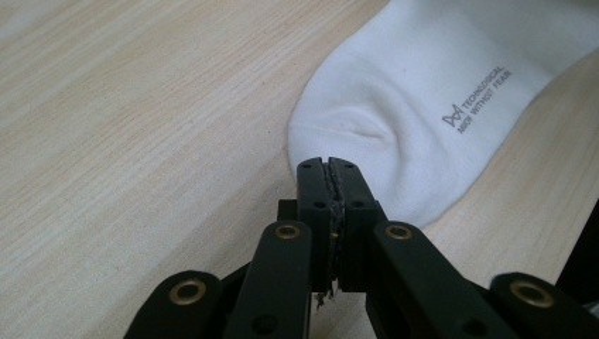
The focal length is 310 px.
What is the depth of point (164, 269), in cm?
10.1
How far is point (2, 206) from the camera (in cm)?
10.4
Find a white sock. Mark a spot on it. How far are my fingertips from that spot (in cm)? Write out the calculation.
Where the fingertips would meet: pixel (325, 190), depth ≈ 11.4 cm
White sock: pixel (417, 96), depth ≈ 13.3 cm
Ahead = object depth - fingertip depth = 13.3 - 11.4 = 1.9 cm
Right of the fingertips ≈ 4.1 cm
Down from the fingertips ≈ -3.9 cm
Total distance = √(ahead² + right² + down²) = √(1.9² + 4.1² + (-3.9)²) = 6.0 cm
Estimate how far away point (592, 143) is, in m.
0.13
